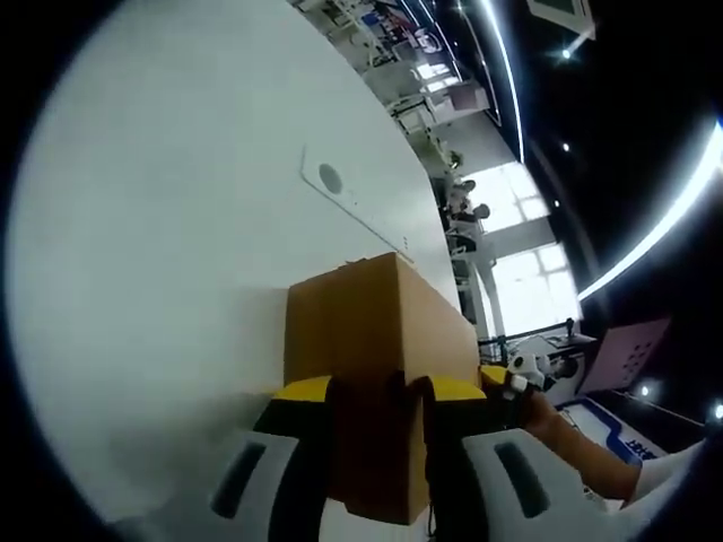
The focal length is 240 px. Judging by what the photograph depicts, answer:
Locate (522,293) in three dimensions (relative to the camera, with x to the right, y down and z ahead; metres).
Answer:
(2.973, 0.363, 4.172)

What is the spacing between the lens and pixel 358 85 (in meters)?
0.51

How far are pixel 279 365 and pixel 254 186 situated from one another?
0.14 metres

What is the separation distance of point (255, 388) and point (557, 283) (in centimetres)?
534.2

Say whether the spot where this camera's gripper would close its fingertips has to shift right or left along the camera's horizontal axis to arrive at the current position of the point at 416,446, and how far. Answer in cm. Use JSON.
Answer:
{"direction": "right", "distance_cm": 2.1}

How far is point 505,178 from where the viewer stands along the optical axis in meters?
4.79

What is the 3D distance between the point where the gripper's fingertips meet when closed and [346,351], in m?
0.02

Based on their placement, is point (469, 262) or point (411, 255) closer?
point (411, 255)

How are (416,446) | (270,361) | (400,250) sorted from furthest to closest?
(400,250), (270,361), (416,446)

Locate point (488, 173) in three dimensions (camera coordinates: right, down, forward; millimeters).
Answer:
(2760, -2487, 4987)

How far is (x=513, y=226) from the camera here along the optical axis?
4.55 m

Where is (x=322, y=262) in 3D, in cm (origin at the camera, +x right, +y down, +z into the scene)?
(-4.9, -1.1, 21.5)

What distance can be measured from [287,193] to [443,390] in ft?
0.63

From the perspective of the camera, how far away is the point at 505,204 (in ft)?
15.42

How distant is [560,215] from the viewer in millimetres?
3815

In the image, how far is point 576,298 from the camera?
3584mm

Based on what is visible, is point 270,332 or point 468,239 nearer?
point 270,332

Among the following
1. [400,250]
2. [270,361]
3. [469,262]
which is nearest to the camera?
[270,361]

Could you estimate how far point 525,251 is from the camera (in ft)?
14.20

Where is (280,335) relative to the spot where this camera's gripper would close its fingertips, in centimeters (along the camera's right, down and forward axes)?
(-6.3, -0.8, 2.8)

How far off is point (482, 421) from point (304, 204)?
214 mm

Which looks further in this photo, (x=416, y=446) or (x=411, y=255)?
(x=411, y=255)

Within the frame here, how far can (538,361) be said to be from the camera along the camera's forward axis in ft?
1.14

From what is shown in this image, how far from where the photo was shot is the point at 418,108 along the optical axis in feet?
9.39

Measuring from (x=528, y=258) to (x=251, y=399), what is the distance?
5.31m

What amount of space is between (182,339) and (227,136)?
154 mm

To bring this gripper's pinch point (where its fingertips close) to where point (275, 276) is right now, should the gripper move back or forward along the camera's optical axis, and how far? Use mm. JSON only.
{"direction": "forward", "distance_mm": 39}
